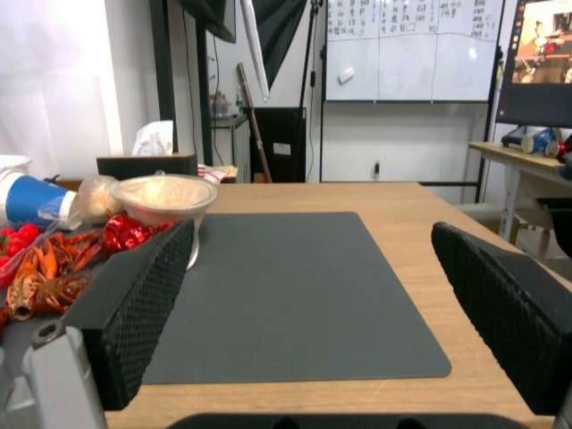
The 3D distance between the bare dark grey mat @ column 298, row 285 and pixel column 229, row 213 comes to 29.6 cm.
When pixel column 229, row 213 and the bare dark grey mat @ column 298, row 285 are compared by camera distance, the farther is pixel column 229, row 213.
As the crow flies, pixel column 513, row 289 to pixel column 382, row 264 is 35.6 cm.
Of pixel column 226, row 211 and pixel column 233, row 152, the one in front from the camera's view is pixel column 226, row 211.
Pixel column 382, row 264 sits 42.7 cm from the camera.
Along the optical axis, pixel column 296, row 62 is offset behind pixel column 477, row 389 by 242.3 cm.
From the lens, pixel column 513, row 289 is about 8.1 cm away.
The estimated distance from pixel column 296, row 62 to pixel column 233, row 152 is 115.5 cm.
